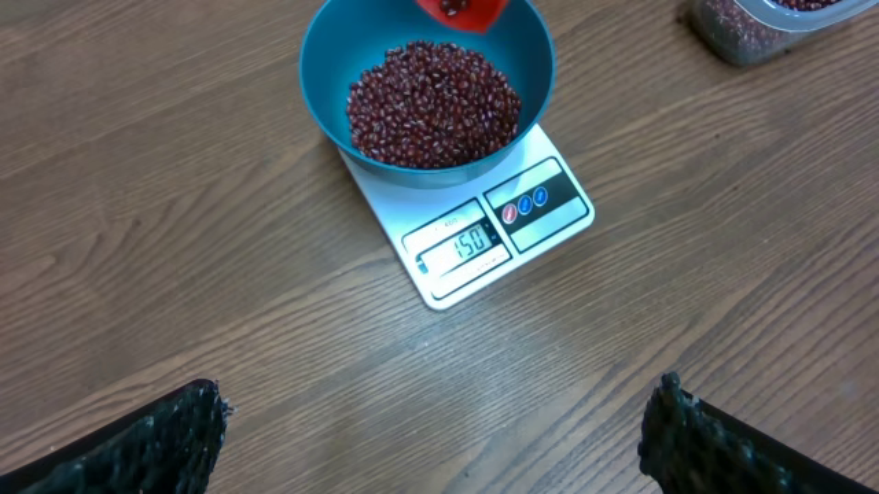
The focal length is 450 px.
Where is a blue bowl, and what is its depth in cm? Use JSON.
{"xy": [359, 28], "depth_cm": 33.5}
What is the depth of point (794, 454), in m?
0.065
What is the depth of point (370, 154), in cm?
32.8
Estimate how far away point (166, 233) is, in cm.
36.2
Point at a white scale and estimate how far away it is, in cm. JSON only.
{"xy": [471, 228], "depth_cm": 34.4}
